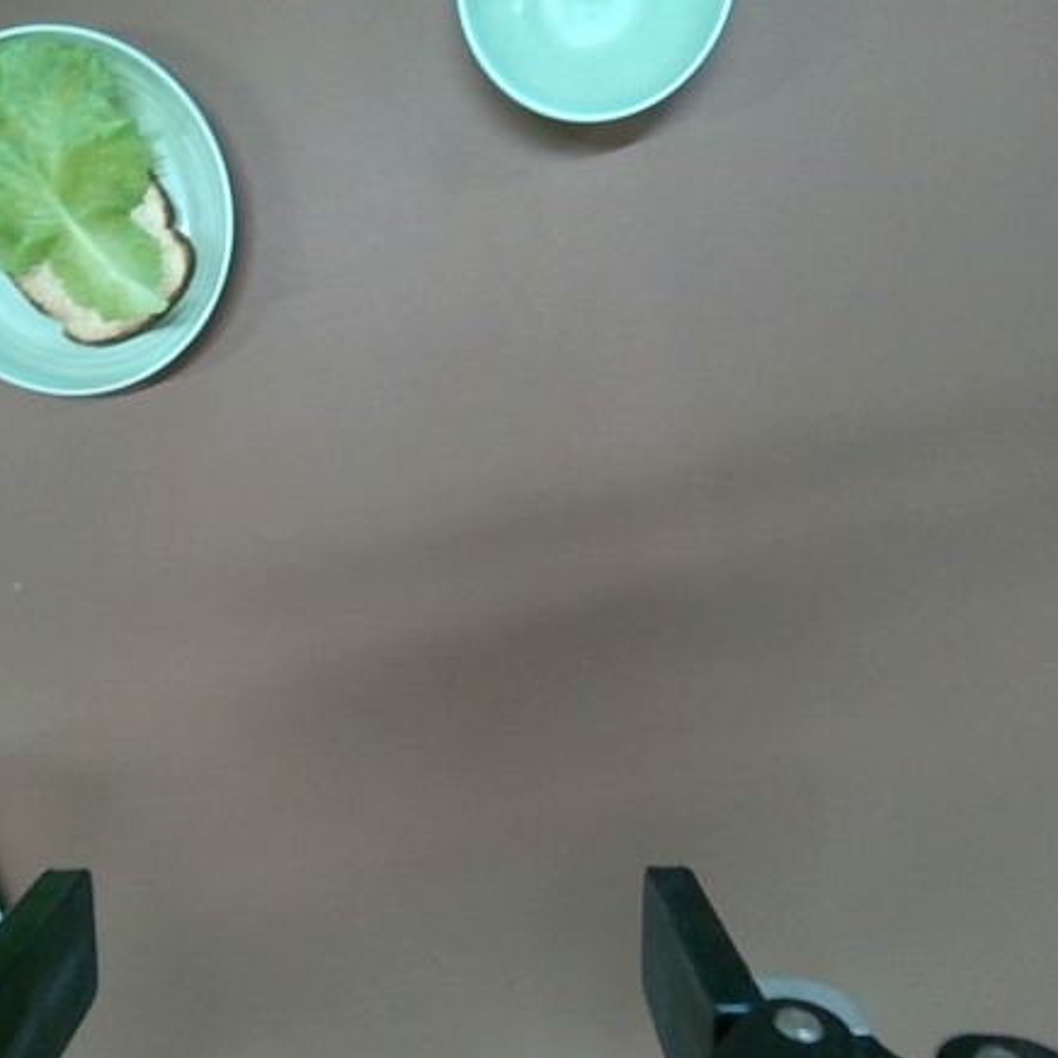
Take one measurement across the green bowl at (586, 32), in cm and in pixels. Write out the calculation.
Real size: about 12.5 cm
Edge pixels: (464, 32), (719, 32)
Apparent size = 719 - 464 = 255 px
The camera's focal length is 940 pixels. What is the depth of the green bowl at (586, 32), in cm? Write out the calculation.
Distance = focal length * real size / apparent size = 940 * 12.5 / 255 = 46.1 cm
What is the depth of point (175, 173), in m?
0.54
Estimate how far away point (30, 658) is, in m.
0.62
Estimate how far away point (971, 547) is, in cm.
55.2
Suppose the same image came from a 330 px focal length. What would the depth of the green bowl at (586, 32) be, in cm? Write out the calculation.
Distance = focal length * real size / apparent size = 330 * 12.5 / 255 = 16.2 cm
